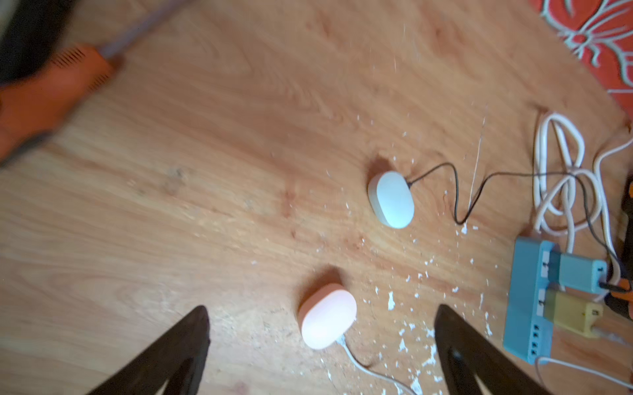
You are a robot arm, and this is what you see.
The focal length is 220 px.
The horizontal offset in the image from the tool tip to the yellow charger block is 0.322 m right.
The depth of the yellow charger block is 0.283 m.
